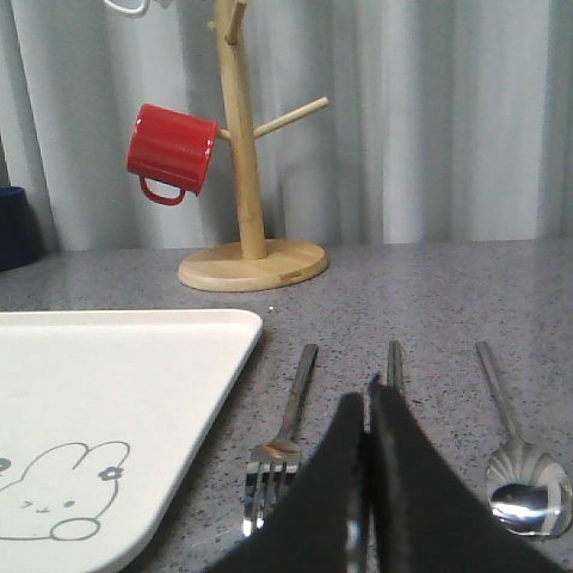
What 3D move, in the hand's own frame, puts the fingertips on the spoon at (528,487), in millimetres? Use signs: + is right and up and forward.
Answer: [69, -107, 111]
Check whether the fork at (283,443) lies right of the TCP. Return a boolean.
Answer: False
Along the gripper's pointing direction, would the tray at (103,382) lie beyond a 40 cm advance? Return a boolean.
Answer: False
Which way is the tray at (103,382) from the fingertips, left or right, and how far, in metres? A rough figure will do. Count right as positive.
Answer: -0.17
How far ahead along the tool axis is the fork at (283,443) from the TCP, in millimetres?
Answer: 138
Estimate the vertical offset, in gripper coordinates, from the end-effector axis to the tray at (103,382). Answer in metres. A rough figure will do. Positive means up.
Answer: -0.13
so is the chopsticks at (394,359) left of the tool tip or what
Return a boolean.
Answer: False
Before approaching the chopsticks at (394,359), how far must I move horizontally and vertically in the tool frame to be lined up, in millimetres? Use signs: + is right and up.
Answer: [18, -123]
